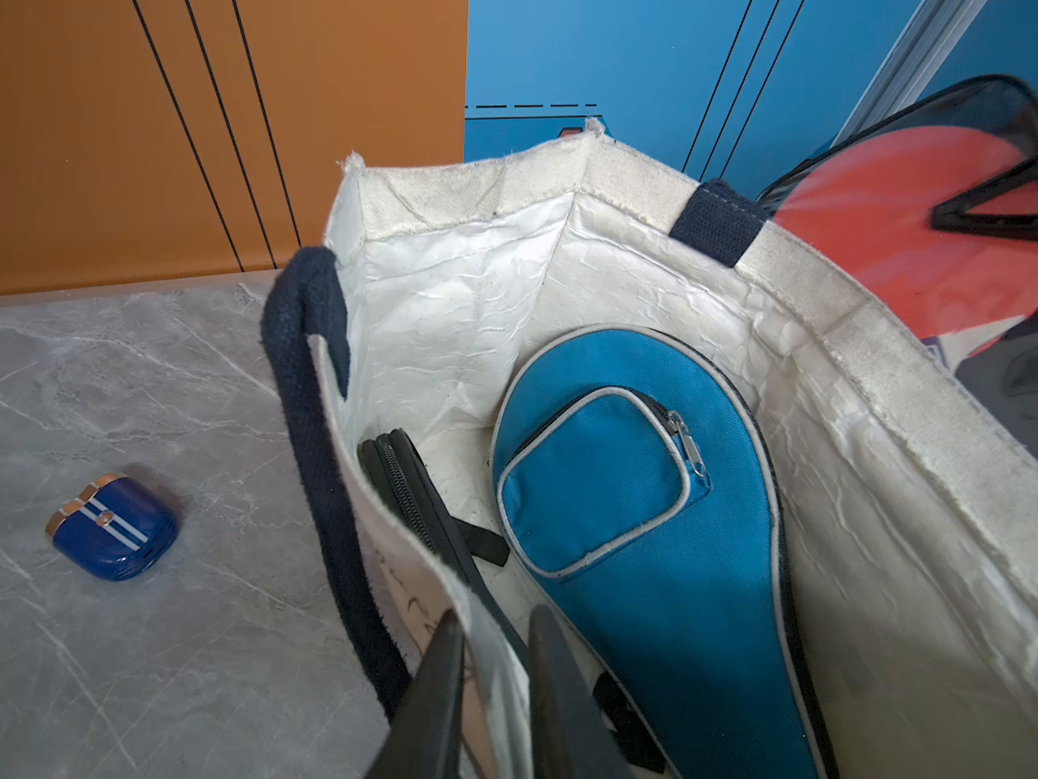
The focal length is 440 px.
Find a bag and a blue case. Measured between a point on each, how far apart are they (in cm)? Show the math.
Bag: at (964, 580), depth ~ 14.5 cm
Blue case: at (117, 528), depth ~ 29.7 cm
Difference across the image ~ 41.8 cm
Depth difference = 29.7 - 14.5 = 15.2 cm
Straight-line distance = sqrt(difference across the image**2 + depth difference**2) = sqrt(41.8**2 + 15.2**2) = 44.5 cm
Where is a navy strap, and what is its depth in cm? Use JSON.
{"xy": [307, 309], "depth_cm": 13.0}
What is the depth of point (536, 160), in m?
0.211
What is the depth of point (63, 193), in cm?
42.5
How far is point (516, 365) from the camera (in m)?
0.338
